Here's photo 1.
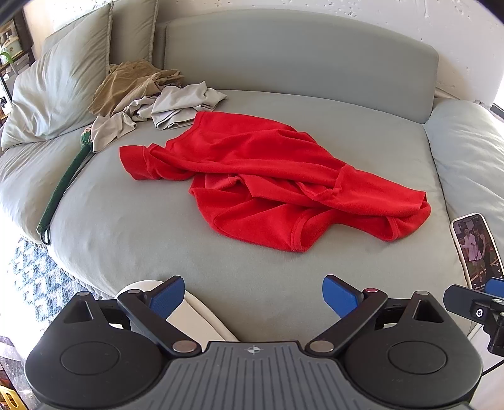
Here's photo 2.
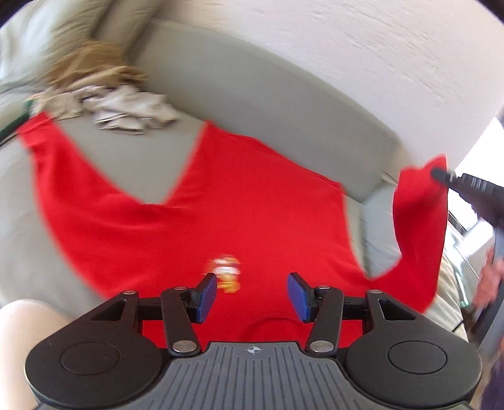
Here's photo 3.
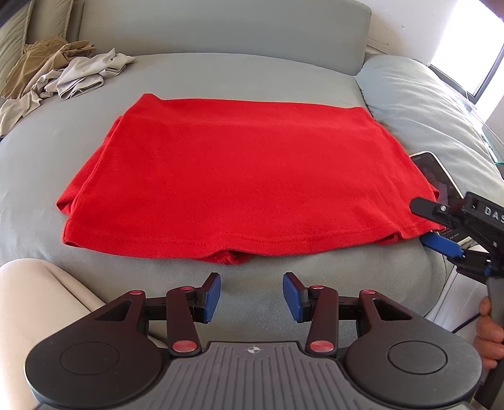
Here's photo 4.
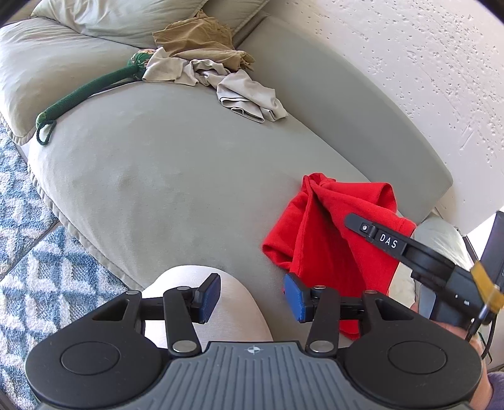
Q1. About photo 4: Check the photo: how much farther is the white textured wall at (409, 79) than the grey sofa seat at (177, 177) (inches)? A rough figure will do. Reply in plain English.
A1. Looks like 12 inches.

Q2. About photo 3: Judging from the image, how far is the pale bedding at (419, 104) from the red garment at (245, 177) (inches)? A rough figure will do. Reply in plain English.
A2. roughly 17 inches

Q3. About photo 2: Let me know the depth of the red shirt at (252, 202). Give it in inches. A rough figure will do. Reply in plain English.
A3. Estimated at 17 inches.

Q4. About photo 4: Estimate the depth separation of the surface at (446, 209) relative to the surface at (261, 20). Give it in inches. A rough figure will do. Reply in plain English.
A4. The surface at (446, 209) is farther by 8 inches.

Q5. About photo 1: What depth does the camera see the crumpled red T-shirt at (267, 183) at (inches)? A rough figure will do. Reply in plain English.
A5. It's about 13 inches away.

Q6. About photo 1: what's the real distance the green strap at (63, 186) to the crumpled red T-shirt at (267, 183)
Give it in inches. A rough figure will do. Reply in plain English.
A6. Close to 19 inches.

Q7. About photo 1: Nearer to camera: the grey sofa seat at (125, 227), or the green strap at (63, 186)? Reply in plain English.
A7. The grey sofa seat, by the look of it.

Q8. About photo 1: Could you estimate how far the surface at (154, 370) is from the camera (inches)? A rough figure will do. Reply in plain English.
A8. That's 2 inches.

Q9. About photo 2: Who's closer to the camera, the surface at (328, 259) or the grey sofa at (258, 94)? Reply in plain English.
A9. That's the surface at (328, 259).

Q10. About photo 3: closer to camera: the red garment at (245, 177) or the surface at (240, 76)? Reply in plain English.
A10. The red garment at (245, 177), it seems.

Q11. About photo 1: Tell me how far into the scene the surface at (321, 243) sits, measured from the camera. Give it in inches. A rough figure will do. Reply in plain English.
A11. Somewhere near 12 inches.

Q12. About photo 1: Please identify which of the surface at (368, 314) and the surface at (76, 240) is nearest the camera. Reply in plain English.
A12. Closer: the surface at (368, 314)

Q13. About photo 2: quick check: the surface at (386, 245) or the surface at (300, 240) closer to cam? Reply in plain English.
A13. That would be the surface at (300, 240).

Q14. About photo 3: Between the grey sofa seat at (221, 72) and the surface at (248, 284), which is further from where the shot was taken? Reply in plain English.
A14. The grey sofa seat at (221, 72), it's more distant.

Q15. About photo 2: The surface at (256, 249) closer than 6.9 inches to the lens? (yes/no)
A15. no

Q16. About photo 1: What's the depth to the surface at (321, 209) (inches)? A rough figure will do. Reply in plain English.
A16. I'd say 12 inches.

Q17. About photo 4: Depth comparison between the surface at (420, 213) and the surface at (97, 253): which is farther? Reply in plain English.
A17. The surface at (420, 213), I'd say.

